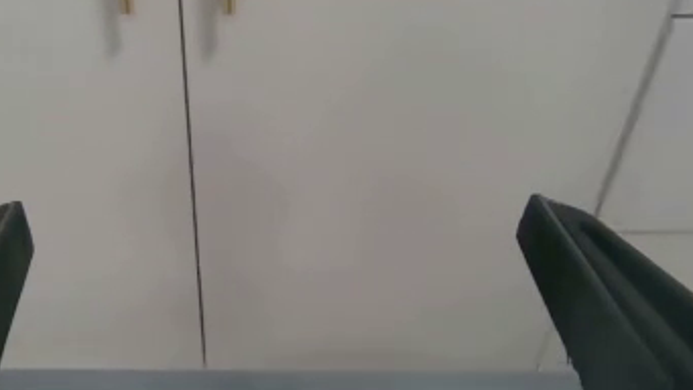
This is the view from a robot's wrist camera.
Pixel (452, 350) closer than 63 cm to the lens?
no

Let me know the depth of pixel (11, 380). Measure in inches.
32.6 in

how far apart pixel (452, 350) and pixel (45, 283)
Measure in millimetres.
475 mm

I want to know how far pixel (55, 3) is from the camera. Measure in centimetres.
52.5 cm

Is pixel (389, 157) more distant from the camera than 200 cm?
no

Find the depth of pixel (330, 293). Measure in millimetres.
732 mm

